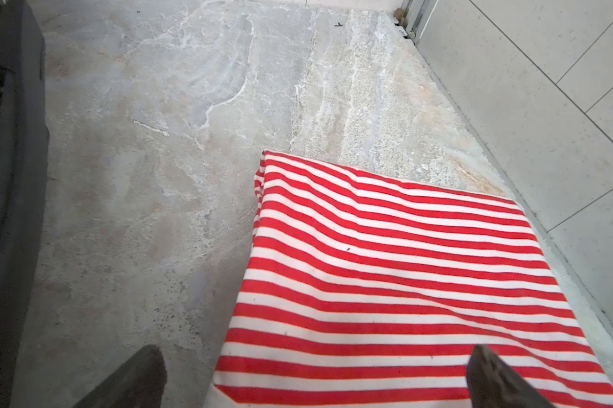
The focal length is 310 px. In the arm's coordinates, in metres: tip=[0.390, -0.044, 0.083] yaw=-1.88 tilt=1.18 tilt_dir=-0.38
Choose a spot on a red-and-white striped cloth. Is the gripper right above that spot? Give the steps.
Red-and-white striped cloth: pixel (395, 273)
Spot straight below the gripper: (284, 392)
Error right in the image ≈ 0.067 m
Error up in the image ≈ 0.060 m
Image right, in the arm's axes = (cos(yaw), sin(yaw)) = (cos(-1.88), sin(-1.88)) = (-0.304, -0.953)
Image up, in the arm's axes = (-sin(yaw), cos(yaw)) = (0.953, -0.304)
Move = error right × image right + error up × image up = 0.067 × (-0.304, -0.953) + 0.060 × (0.953, -0.304) = (0.037, -0.082) m
New position = tip + move = (0.390, -0.044) + (0.037, -0.082) = (0.427, -0.126) m
Length of the move = √(0.037² + (-0.082)²) = 0.090 m
Lined up (within 0.02 m)? 0.090 ≥ 0.02, so no
